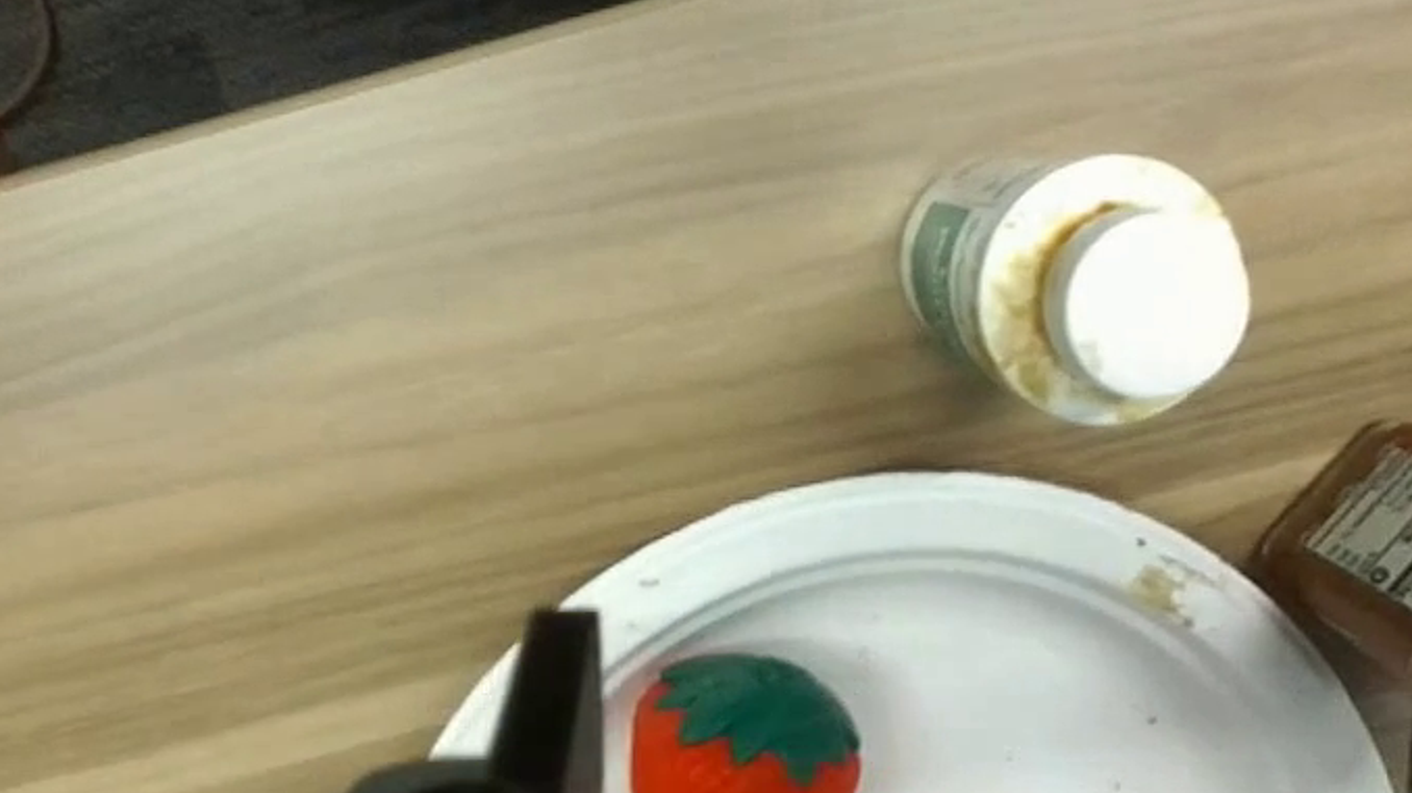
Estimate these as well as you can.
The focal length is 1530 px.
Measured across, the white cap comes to 29 millimeters.
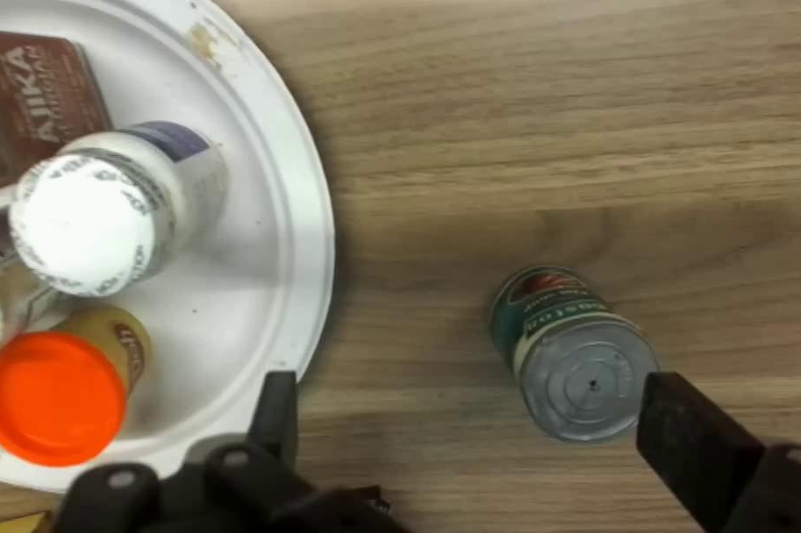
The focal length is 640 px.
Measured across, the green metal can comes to 39 millimeters.
